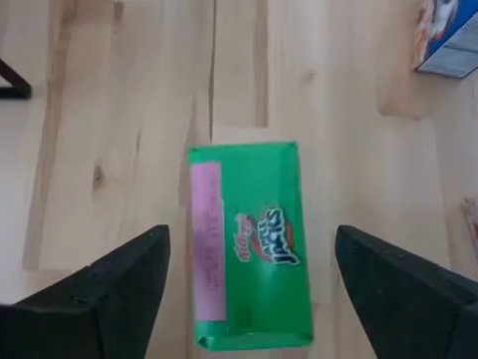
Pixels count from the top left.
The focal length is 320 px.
To be level with the blue cereal box located at (466, 28), the gripper must still advance 5.4 inches.
Seen from the hand camera, aiming at the green cereal box located at (252, 290) calls for a shift down.
Lining my fingers up with the blue cereal box located at (466, 28) takes a sideways move of 5.9 inches right.
The green cereal box located at (252, 290) sits 4.2 inches from the camera.
The gripper's vertical error to the blue cereal box located at (466, 28), expressed in its own frame, is 3.1 inches up.
